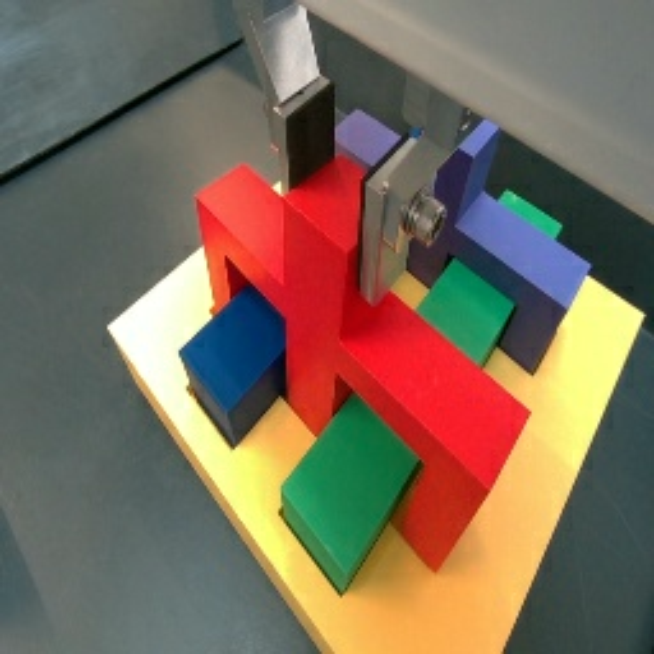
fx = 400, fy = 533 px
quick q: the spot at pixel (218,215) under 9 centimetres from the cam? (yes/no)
No.
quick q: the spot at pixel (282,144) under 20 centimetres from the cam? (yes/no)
Yes.
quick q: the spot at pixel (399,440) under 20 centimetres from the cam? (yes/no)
Yes.
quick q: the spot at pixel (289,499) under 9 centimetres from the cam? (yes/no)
No.
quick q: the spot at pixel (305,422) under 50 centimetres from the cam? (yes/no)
Yes.
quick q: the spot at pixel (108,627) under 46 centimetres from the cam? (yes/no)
Yes.
